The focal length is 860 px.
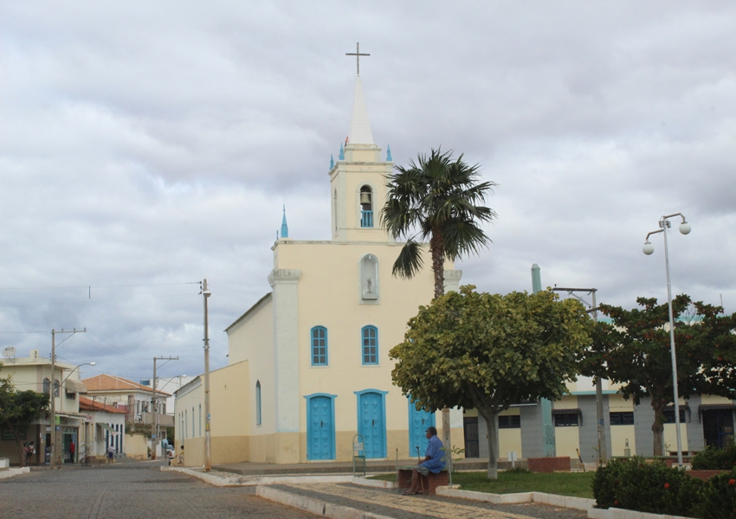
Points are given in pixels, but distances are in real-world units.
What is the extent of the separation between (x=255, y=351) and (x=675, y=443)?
63.7 ft

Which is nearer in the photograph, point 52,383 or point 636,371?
point 636,371

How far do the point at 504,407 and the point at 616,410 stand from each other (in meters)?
21.7

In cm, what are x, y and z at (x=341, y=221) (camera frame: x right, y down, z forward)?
(-106, -151, 3462)

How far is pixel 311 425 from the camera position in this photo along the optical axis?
32531 millimetres

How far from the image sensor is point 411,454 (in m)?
33.2

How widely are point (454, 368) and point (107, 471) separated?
88.2 feet

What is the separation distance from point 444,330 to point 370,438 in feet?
47.0

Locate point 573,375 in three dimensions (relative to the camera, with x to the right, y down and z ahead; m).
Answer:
(4.77, 2.70, 20.05)

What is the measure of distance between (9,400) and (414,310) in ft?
87.3

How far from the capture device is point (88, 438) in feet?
226

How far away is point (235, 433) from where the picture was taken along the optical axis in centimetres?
3772

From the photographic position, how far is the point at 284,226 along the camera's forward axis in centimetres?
3397

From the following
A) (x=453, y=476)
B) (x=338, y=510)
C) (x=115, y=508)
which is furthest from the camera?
(x=453, y=476)

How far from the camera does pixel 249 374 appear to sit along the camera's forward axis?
38594 mm

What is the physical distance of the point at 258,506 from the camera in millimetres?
16828

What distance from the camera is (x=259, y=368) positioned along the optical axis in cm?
3675

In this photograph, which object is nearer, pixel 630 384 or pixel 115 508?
pixel 115 508

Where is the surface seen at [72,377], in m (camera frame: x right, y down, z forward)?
(-22.01, 8.80, 64.38)

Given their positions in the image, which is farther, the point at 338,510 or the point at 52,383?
the point at 52,383

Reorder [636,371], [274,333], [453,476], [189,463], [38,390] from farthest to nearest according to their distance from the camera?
[38,390]
[189,463]
[274,333]
[636,371]
[453,476]

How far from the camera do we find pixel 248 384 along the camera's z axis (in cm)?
3869

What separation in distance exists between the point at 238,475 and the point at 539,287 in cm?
1510
